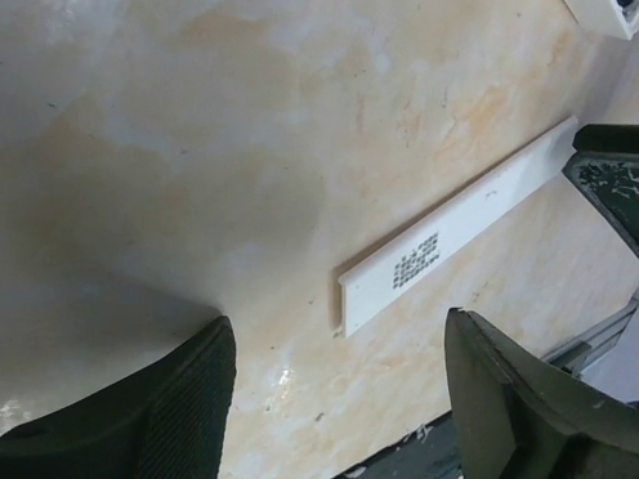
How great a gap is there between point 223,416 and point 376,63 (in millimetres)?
96

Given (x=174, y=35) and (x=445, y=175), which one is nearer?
(x=174, y=35)

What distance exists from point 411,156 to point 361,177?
0.023 m

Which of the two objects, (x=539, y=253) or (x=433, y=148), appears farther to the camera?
(x=539, y=253)

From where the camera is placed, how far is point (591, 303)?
0.495m

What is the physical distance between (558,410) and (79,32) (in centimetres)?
9.9

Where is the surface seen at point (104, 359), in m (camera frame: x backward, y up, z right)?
(-0.128, -0.027, -0.049)

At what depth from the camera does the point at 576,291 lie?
432 mm

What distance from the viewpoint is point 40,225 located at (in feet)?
0.337

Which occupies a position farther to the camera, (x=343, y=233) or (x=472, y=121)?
(x=472, y=121)

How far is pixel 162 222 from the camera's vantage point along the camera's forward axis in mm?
121

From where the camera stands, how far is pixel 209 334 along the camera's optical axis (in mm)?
131

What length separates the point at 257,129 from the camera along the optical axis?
0.417ft

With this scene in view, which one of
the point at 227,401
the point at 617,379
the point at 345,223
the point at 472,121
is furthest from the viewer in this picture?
the point at 617,379

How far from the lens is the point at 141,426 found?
78mm

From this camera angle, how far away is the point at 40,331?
0.371ft

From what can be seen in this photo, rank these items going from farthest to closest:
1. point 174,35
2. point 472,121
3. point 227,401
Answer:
point 472,121, point 227,401, point 174,35

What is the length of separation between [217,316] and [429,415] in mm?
207

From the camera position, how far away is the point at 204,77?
11.2 centimetres

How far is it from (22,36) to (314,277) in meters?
0.104

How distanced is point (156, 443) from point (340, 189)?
0.095m

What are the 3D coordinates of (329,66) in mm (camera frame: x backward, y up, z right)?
(-133, 41, 2)

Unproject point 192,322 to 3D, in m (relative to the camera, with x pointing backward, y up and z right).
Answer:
(-0.143, -0.021, -0.032)
